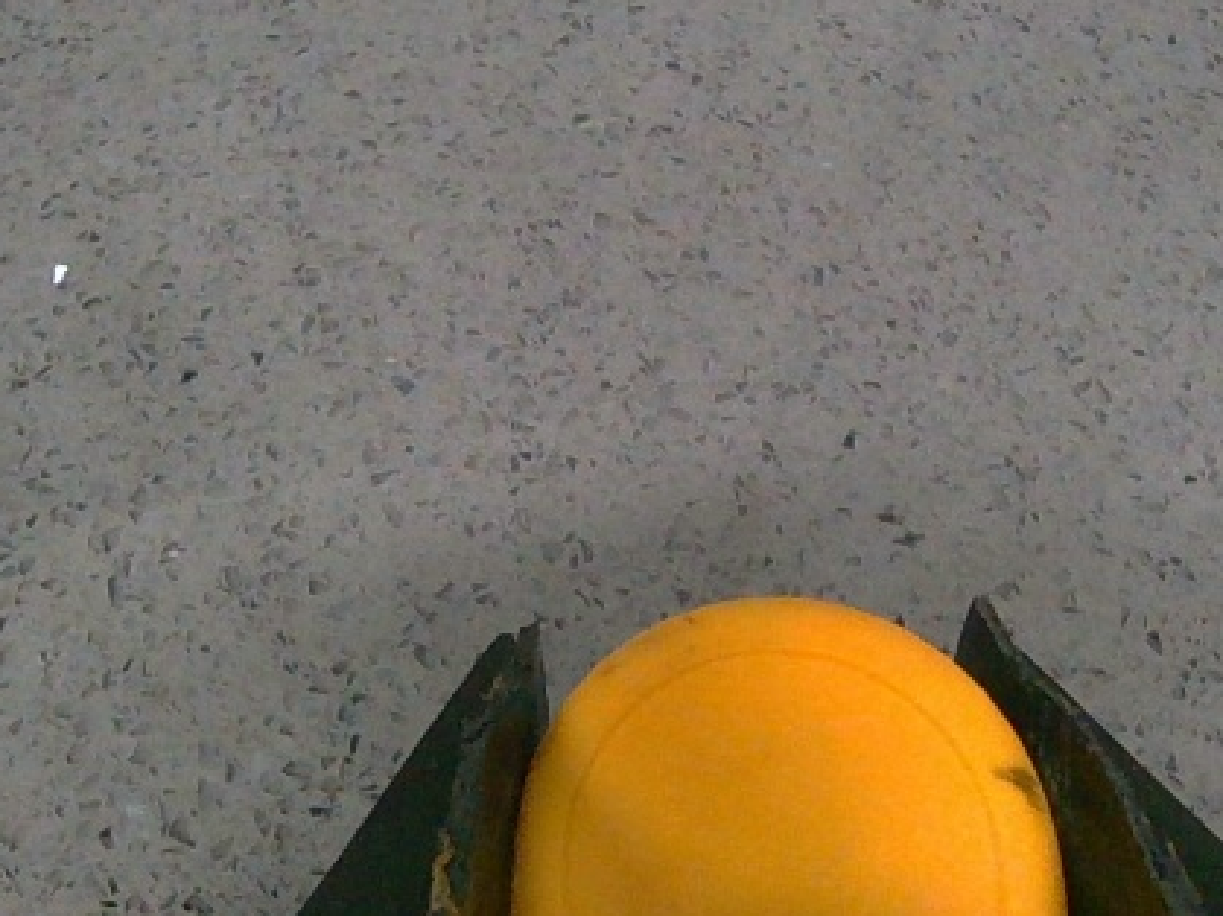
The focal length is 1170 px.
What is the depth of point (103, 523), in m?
0.161
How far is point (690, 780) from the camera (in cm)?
7.8
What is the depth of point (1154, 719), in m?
0.162
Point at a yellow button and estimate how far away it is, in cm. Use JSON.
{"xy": [789, 885], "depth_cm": 7.3}
